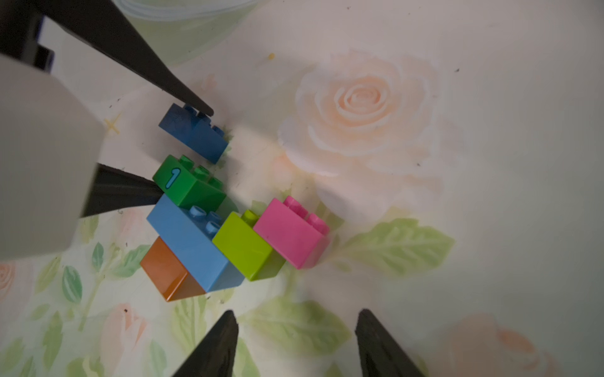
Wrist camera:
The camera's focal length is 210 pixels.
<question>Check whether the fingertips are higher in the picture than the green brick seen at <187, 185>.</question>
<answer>nope</answer>
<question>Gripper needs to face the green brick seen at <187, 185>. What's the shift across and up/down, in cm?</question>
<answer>6.8 left / 3.6 up</answer>
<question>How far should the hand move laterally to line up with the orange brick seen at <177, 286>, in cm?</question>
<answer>6.9 left</answer>
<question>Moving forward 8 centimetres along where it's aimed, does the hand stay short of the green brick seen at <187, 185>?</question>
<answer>nope</answer>
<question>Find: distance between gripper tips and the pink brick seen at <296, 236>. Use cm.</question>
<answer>3.4</answer>
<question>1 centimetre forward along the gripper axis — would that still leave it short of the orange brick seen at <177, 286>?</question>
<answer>yep</answer>
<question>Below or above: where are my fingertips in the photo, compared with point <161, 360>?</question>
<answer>above</answer>
